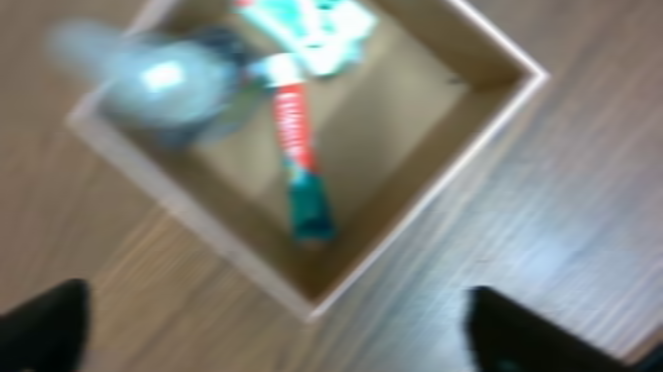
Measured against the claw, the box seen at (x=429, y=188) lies right.
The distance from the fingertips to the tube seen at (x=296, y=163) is 22.2 cm.
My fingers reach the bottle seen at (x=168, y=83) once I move 4.6 cm left, 2.7 cm up and 9.3 cm forward.
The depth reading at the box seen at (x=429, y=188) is 22.0 cm.
